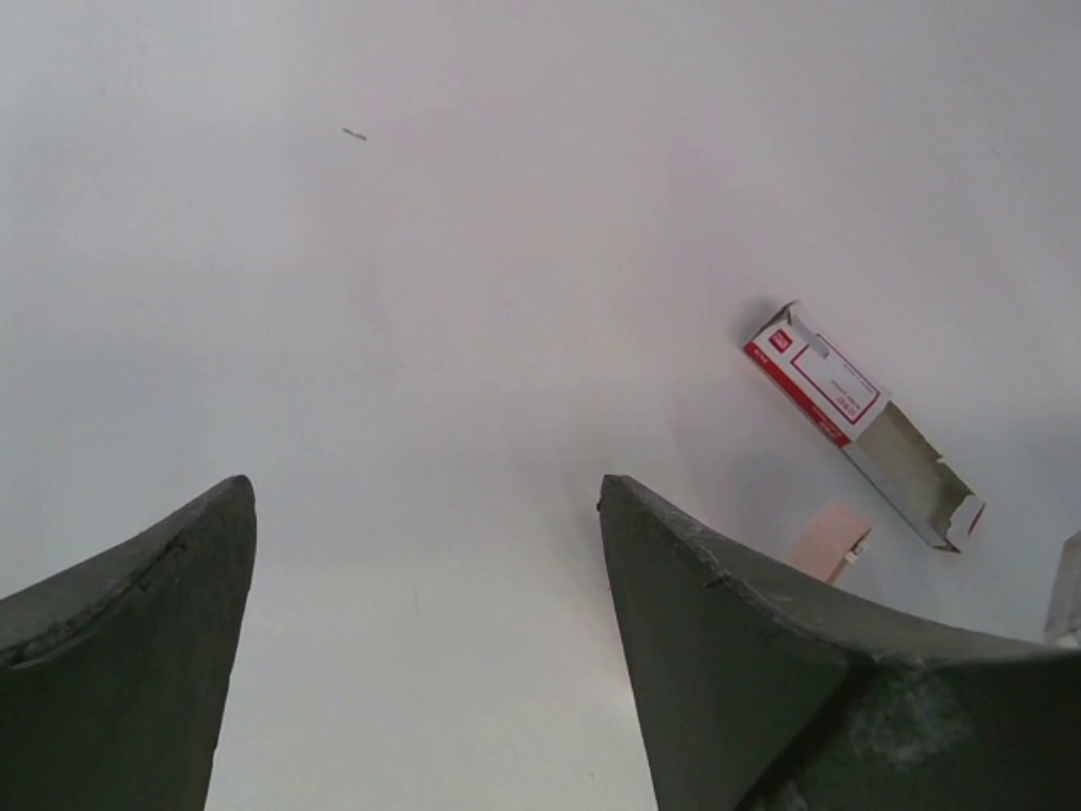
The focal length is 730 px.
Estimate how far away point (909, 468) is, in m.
0.36
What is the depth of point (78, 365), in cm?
27.4
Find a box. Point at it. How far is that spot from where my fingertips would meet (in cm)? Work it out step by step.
Where the fingertips would meet: at (428, 496), depth ≈ 14.9 cm
Box: at (852, 409), depth ≈ 34.8 cm
Ahead = object depth − fingertip depth = 34.8 − 14.9 = 19.9 cm
Right of the fingertips ≈ 20.1 cm
Down from the fingertips ≈ -1.8 cm
Total distance = √(ahead² + right² + down²) = √(19.9² + 20.1² + (-1.8)²) = 28.3 cm
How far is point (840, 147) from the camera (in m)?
0.45
